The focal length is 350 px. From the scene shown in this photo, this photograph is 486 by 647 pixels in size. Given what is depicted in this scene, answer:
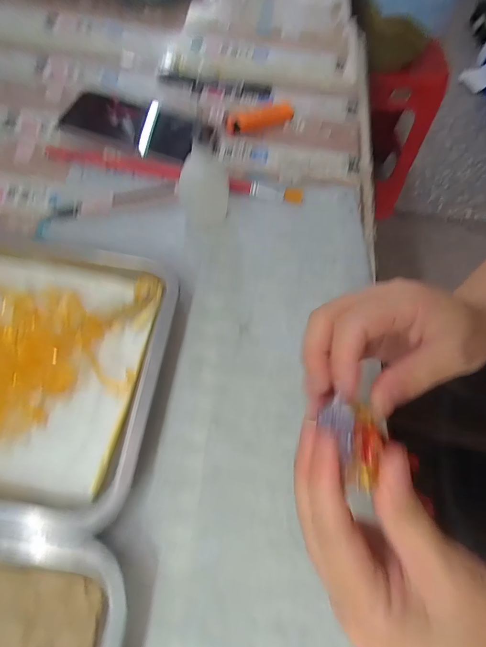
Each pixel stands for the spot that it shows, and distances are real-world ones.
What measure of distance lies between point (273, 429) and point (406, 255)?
1453 millimetres

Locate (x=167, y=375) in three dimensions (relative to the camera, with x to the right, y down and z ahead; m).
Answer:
(-0.059, 0.041, 0.275)

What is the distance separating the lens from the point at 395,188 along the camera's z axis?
1.398 m

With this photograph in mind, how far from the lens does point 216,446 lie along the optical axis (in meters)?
0.256

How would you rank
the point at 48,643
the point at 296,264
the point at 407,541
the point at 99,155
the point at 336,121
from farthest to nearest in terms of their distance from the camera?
the point at 336,121 → the point at 99,155 → the point at 296,264 → the point at 48,643 → the point at 407,541

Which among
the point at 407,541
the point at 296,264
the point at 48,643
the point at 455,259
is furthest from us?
the point at 455,259

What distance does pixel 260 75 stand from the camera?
454 millimetres

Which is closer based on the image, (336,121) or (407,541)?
(407,541)

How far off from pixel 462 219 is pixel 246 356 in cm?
157.0

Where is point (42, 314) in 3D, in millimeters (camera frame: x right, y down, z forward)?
(-167, -8, 289)

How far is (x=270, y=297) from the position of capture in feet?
1.032

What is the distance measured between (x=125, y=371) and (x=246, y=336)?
0.332 ft

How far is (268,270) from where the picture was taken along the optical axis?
325 millimetres

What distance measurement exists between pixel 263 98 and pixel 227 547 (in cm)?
47.2

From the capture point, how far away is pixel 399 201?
142.7 cm

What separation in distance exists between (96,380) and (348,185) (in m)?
0.320

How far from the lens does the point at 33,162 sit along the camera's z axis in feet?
1.198

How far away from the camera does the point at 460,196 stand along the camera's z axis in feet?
4.750

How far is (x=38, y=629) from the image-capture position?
205 millimetres

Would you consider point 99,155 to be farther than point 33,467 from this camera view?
Yes

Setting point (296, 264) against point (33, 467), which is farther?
point (296, 264)

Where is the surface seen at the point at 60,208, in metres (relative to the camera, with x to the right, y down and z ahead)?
(-0.177, -0.112, 0.338)

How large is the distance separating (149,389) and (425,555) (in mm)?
198
